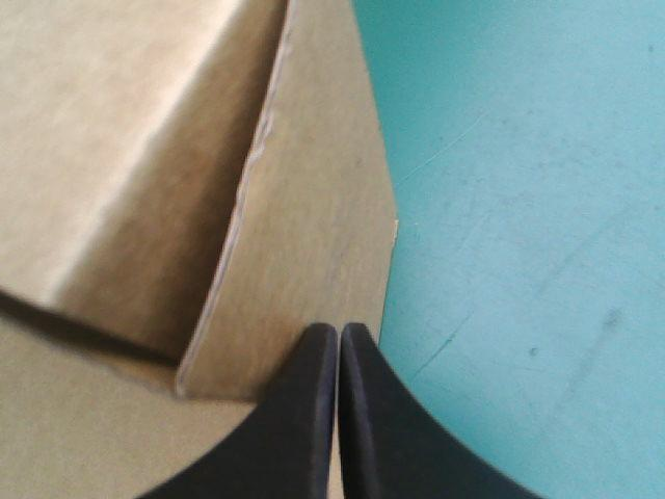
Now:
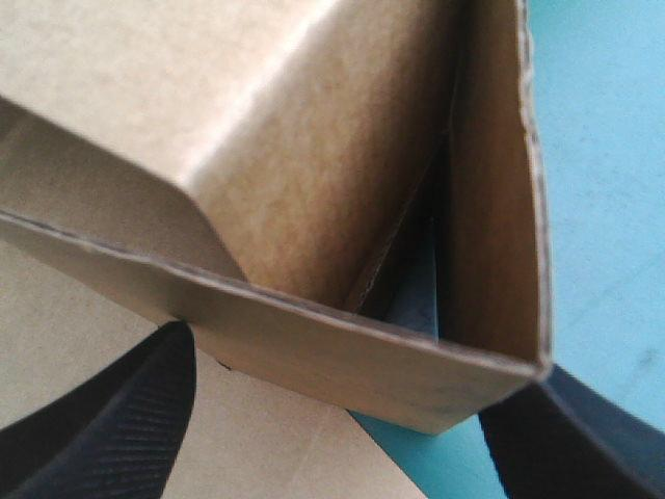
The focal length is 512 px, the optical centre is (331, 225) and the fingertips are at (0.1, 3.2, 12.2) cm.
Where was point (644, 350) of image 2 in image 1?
[608, 313]
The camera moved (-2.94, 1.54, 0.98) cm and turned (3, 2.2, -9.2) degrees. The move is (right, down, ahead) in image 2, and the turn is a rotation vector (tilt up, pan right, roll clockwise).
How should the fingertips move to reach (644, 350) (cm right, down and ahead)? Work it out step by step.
Match in image 1: (608, 313)
Lens distortion: small
Without the rotation = (608, 313) rotated by (-3, -2.2, 9.2) degrees = (567, 380)
Parallax in x = 567 − 644 = -77 px
Pixels from centre = 567 − 331 = 236 px
Depth = (focal length × move right − pixels from centre × move ahead) / parallax = (512 × (-2.94) − 236 × 0.98) / (-77) = (-1505.28 − 231.28) / (-77) = -1736.56 / (-77) = 22.6 cm
Right of the camera = (x − centre x) × depth / focal length = (644 − 331) × 22.6 / 512 = 13.8 cm
Down from the camera = (y − centre y) × depth / focal length = (350 − 225) × 22.6 / 512 = 5.5 cm
From the fingertips = (right, down, depth) − fingertips = (13.8, 5.5, 22.6) − (0.1, 3.2, 12.2) = (13.7, 2.3, 10.4) cm
Would the fingertips close on that exact spot? no
